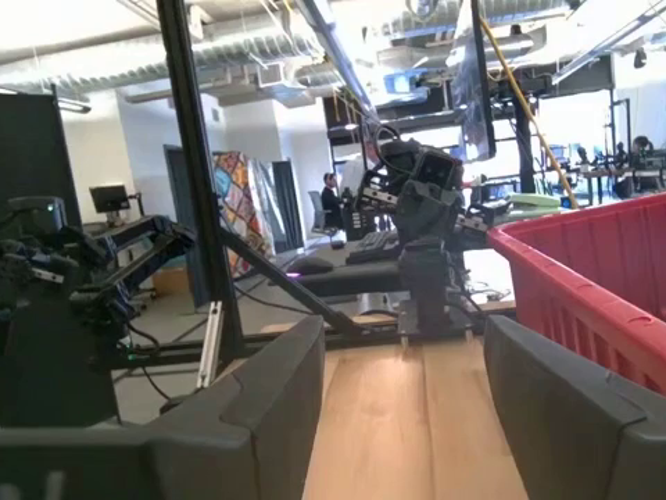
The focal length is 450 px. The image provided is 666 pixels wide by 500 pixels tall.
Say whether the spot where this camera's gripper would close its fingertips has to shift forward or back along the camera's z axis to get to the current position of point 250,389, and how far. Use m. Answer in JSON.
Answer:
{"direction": "back", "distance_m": 0.039}

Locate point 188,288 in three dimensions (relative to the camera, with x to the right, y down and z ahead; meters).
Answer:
(-1.639, 0.437, 5.271)

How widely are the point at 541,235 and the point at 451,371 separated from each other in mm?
227

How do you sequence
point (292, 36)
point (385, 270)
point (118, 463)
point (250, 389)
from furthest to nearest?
1. point (292, 36)
2. point (385, 270)
3. point (250, 389)
4. point (118, 463)

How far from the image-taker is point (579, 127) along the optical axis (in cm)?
548.0

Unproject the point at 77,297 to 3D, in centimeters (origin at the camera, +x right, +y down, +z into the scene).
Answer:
(-44.4, 8.4, 81.7)

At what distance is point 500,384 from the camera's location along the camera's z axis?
0.093 metres

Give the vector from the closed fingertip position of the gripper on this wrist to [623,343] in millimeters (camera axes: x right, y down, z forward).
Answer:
(105, 21, 75)

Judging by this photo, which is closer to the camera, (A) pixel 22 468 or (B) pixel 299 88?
(A) pixel 22 468

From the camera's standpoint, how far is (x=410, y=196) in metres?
0.562

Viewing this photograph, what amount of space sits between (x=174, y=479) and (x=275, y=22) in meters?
5.437

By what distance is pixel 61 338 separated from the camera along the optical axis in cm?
241.5

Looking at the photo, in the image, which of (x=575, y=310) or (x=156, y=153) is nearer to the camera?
(x=575, y=310)

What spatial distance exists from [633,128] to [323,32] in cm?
386.5

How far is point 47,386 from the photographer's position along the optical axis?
2.362 m

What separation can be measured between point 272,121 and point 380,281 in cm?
541.2

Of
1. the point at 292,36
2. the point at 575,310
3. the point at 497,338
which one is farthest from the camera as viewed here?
the point at 292,36

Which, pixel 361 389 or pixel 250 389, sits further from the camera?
pixel 361 389

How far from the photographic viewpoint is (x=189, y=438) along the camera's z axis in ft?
0.140

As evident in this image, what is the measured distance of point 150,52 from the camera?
16.089 ft

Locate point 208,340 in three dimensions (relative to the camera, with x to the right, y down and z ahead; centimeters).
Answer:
(-20.0, 14.8, 74.8)

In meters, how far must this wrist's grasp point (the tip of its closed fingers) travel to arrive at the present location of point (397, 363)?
0.587

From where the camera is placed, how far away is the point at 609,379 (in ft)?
0.224

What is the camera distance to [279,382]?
0.232ft

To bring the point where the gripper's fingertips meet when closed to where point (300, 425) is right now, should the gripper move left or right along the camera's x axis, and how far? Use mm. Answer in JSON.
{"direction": "left", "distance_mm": 25}

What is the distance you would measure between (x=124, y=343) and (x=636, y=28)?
6332 millimetres

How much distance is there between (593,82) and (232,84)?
465.6cm
